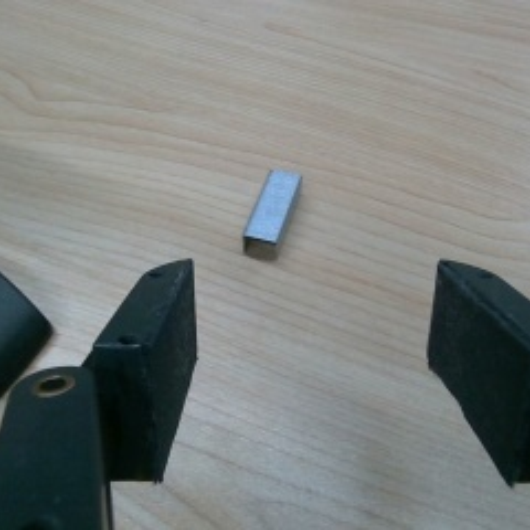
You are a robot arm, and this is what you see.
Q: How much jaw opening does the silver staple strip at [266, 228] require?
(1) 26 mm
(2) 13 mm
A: (2)
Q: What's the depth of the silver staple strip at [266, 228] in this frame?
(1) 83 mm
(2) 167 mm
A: (2)
